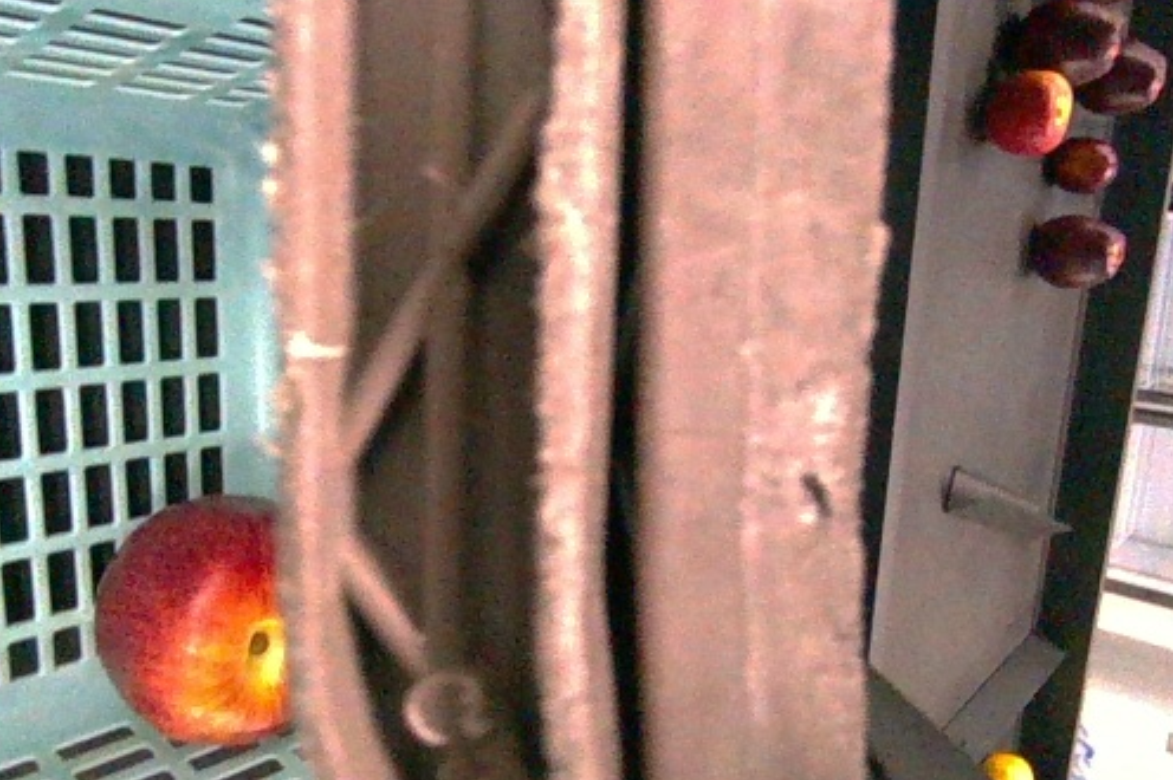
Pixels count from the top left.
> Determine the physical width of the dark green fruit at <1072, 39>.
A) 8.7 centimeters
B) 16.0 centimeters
A
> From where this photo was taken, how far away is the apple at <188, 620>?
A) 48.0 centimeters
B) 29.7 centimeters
B
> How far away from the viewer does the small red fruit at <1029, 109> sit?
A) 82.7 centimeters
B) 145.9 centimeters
A
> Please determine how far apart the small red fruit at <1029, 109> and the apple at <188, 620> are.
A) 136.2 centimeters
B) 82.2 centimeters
B
